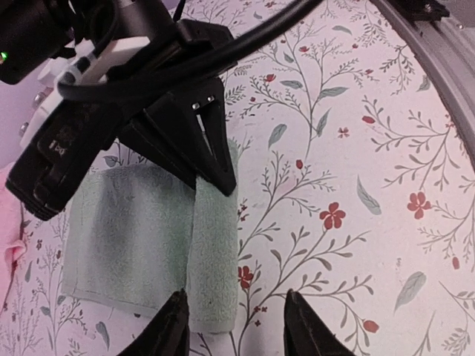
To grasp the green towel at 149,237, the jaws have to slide left.
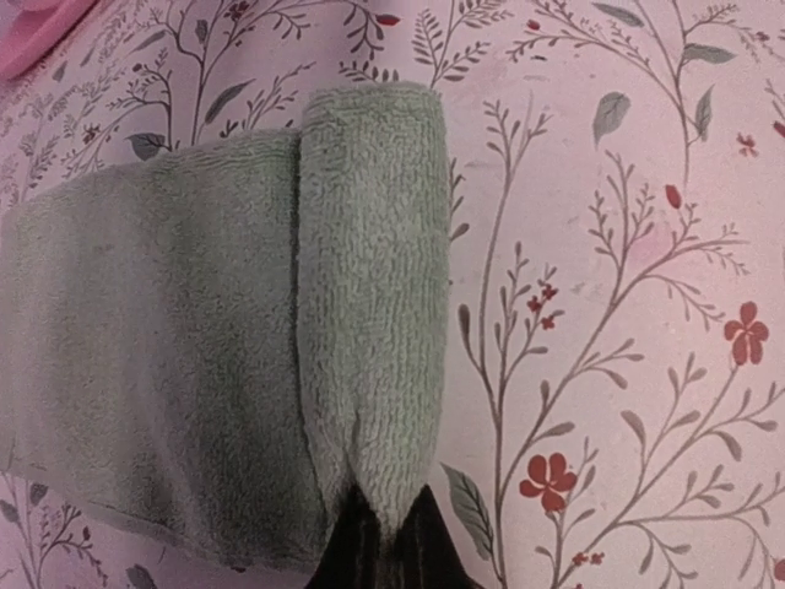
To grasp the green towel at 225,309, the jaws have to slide left.
